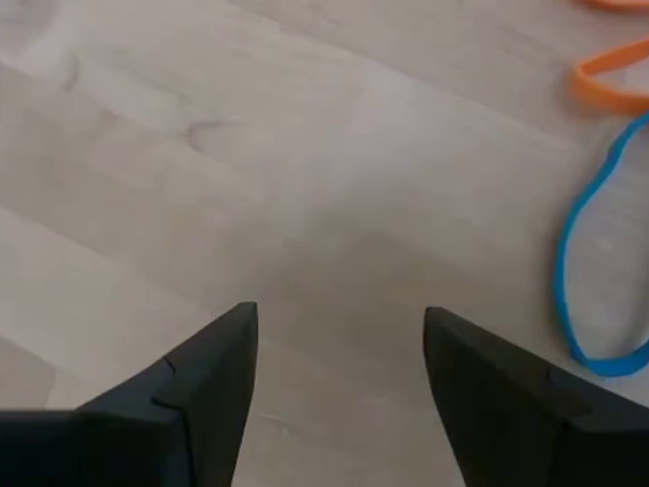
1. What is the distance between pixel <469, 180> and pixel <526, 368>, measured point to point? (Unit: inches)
Straight line: 2.8 in.
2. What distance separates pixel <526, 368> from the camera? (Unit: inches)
That's 2.9 in.
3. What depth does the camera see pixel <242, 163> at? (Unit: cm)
That's 14.1 cm.
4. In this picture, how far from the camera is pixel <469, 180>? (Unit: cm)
Roughly 13.3 cm.
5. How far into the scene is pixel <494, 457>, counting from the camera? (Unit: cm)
The depth is 7.5 cm.
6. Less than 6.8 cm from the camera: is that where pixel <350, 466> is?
No
